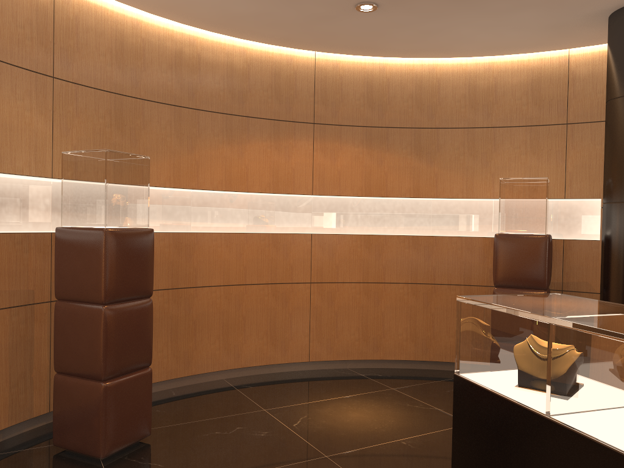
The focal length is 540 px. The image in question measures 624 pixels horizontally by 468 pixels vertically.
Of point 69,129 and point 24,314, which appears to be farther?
point 69,129

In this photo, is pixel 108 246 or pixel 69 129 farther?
pixel 69 129

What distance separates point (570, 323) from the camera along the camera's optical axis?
1916mm

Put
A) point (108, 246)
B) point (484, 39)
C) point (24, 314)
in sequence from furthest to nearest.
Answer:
1. point (484, 39)
2. point (24, 314)
3. point (108, 246)

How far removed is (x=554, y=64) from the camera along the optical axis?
17.8ft

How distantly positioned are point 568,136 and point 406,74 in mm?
1748

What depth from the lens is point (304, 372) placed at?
566 cm

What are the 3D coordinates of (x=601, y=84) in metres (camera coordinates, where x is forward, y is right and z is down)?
(5.22, 2.80, -1.44)

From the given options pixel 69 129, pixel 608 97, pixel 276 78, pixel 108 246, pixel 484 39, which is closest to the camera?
pixel 108 246

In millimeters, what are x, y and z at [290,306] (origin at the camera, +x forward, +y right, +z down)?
(5597, -218, 754)

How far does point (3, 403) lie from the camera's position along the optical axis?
12.1 ft

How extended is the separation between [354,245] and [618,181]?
2.53 metres

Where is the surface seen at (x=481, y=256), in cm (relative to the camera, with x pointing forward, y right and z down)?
(570, 178, 23)

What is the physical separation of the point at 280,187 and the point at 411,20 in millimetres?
2008

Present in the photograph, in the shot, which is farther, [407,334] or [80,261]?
[407,334]

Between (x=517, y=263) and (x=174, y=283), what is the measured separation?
309 cm

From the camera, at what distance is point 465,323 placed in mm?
2516

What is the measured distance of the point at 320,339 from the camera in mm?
5704

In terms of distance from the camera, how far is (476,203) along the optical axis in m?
5.70

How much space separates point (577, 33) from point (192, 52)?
138 inches

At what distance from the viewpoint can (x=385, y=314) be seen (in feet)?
19.1

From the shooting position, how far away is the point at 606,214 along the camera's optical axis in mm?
4413

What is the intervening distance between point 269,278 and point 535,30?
133 inches
